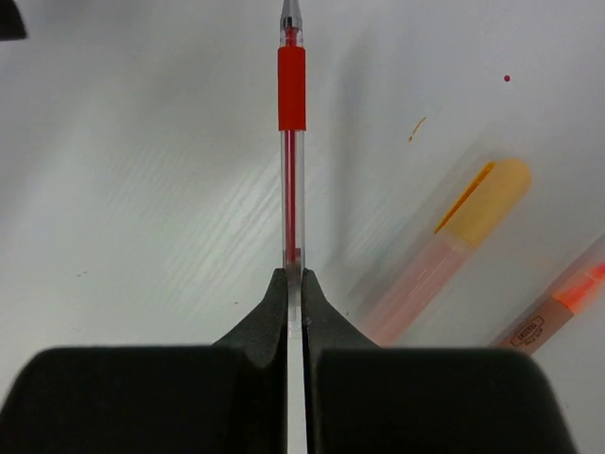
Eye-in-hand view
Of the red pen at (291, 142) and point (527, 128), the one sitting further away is point (527, 128).
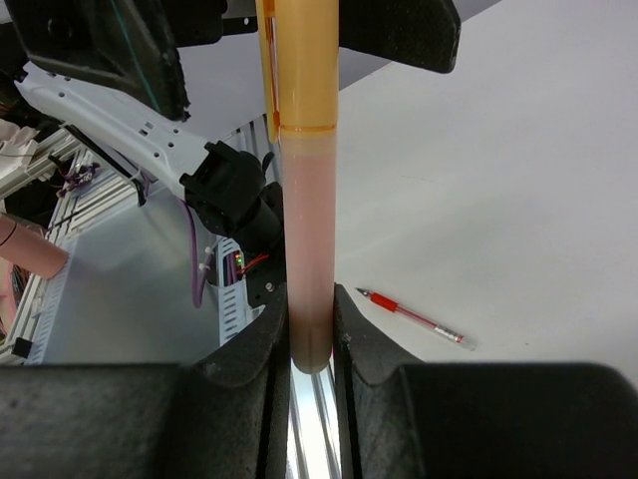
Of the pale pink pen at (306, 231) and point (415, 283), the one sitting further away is point (415, 283).
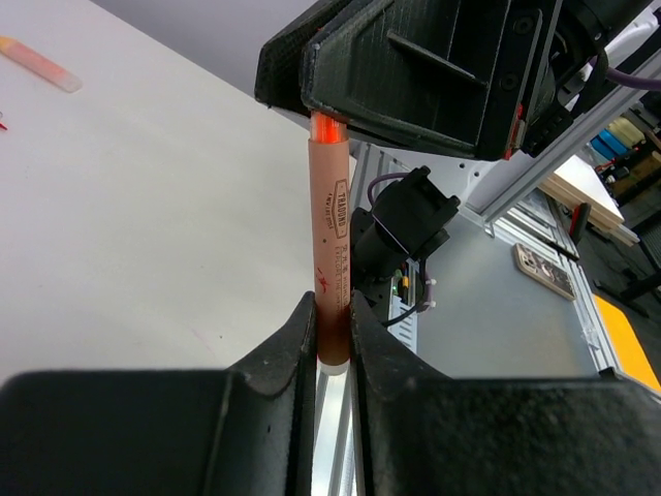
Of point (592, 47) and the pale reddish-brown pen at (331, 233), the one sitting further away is point (592, 47).
